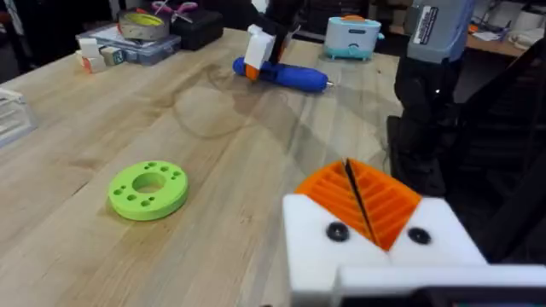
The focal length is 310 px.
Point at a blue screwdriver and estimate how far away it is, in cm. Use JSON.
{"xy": [304, 79], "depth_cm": 61.9}
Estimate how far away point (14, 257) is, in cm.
29.9
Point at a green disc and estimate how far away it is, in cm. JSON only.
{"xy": [148, 186], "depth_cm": 38.5}
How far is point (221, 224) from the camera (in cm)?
35.2
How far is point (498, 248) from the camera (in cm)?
26.7
